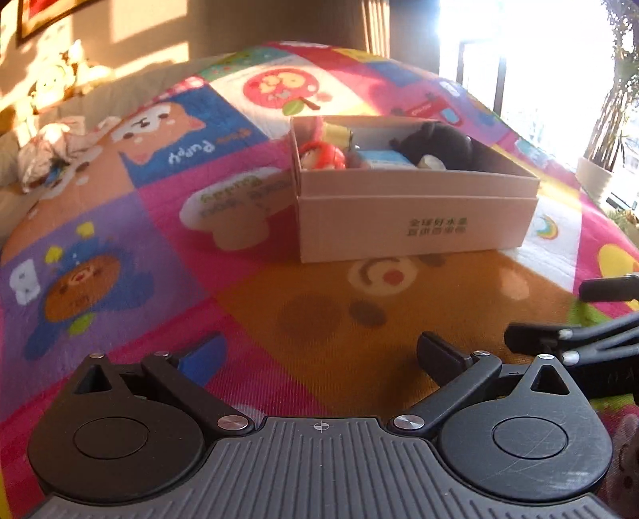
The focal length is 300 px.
Along the viewing direction, how far away is point (x=302, y=38) (millimeters)? -> Approx. 1070 mm
Point (x=405, y=248) — depth (millimeters)? -> Approx. 209 mm
Tell me which of point (x=496, y=103) and point (x=122, y=168) is more distant from the lens. -> Point (x=496, y=103)
